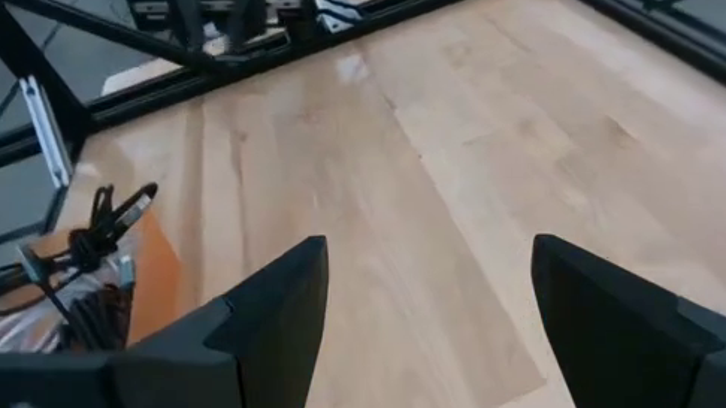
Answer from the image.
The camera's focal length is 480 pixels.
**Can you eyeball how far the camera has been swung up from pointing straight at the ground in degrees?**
about 45°

